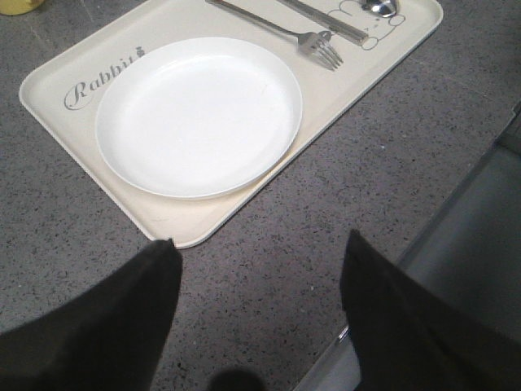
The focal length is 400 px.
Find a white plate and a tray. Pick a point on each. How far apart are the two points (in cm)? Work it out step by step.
White plate: pixel (201, 116), depth ≈ 37.2 cm
Tray: pixel (62, 93), depth ≈ 40.4 cm
Difference in the image plane ≈ 14.7 cm
Depth difference = 40.4 − 37.2 = 3.2 cm
Straight-line distance = √(difference in the image plane² + depth difference²) = √(14.7² + 3.2²) = 15.0 cm
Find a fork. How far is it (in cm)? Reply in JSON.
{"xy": [313, 44], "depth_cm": 40.3}
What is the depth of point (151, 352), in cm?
10.0
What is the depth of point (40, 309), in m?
0.292
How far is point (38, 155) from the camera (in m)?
0.367
